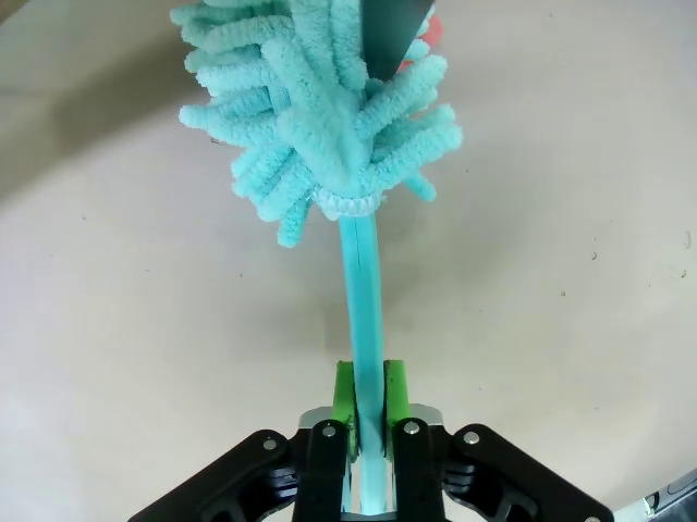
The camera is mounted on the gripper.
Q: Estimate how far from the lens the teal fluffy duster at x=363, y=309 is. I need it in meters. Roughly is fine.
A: 0.12 m
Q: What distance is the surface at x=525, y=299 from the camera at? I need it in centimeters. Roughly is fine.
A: 17 cm
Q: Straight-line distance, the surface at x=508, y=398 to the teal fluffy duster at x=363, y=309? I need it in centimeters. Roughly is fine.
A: 12 cm
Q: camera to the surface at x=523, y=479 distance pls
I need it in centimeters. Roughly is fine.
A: 8 cm
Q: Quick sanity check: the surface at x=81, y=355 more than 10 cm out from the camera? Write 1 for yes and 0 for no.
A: 1
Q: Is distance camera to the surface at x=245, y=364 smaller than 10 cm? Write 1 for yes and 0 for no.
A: 0
